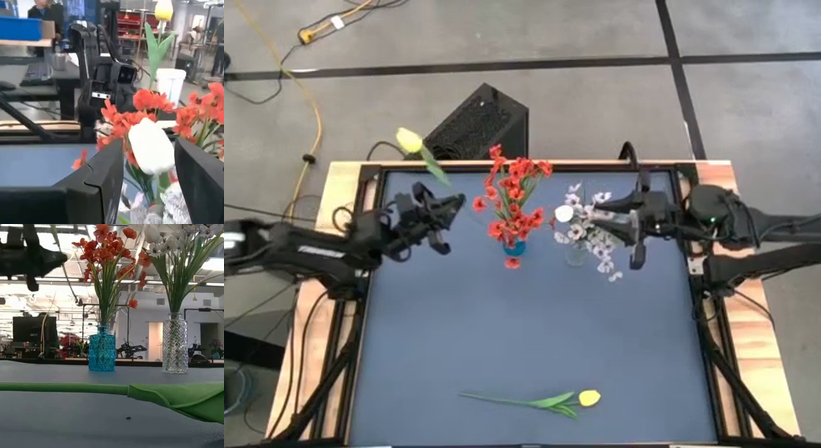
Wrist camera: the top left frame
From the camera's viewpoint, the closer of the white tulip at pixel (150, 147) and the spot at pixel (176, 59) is the white tulip at pixel (150, 147).
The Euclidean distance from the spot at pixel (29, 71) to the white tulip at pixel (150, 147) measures one hundred twenty-one centimetres.
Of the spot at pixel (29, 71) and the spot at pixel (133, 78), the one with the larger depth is the spot at pixel (29, 71).
